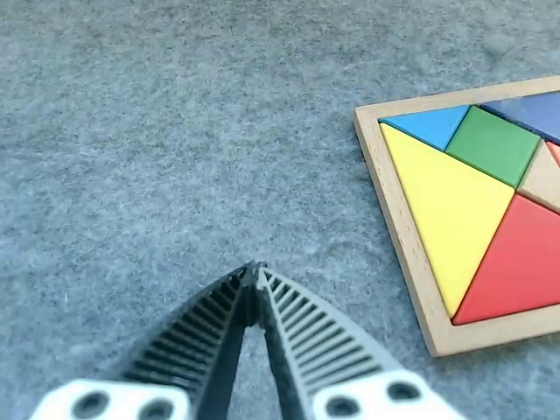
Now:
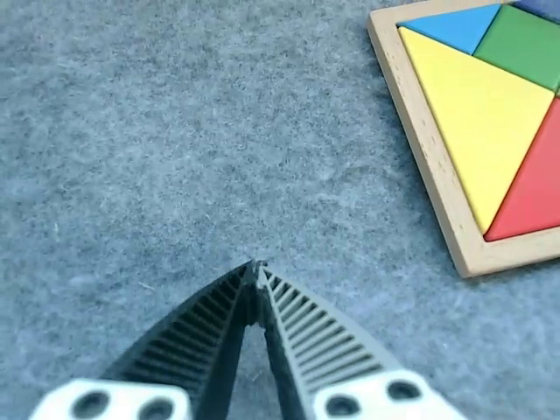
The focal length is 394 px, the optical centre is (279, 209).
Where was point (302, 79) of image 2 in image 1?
[292, 163]
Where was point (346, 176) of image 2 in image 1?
[330, 250]
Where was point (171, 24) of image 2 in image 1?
[179, 113]
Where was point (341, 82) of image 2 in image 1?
[328, 166]
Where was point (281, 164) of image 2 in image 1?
[271, 239]
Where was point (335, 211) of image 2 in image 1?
[320, 283]
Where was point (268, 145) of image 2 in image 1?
[260, 221]
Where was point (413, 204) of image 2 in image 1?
[392, 278]
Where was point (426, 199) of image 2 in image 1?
[404, 276]
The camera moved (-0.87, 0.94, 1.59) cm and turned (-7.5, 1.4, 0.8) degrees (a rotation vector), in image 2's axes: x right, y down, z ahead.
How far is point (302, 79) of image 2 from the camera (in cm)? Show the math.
Same point in image 1: (292, 163)
Lens distortion: small
Without the rotation = (292, 163) rotated by (7.5, -1.4, -0.8) degrees = (282, 110)
Disparity in y = 110 − 79 = 31 px
Pixels from centre = 110 − 209 = -99 px
Depth = (focal length × move down − pixels from centre × move ahead) ÷ disparity = (394 × 0.94 − (-99) × 1.59) ÷ 31 = (370.36 − (-157.41)) ÷ 31 = 527.77 ÷ 31 = 17.0 cm
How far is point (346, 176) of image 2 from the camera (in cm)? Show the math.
Same point in image 1: (330, 250)
Lens distortion: small
Without the rotation = (330, 250) rotated by (7.5, -1.4, -0.8) degrees = (320, 198)
Disparity in x = 320 − 346 = -26 px
Pixels from centre = 320 − 279 = 41 px
Depth = (focal length × move right − pixels from centre × move ahead) ÷ disparity = (394 × (-0.87) − 41 × 1.59) ÷ (-26) = (-342.78 − 65.19) ÷ (-26) = -407.97 ÷ (-26) = 15.7 cm
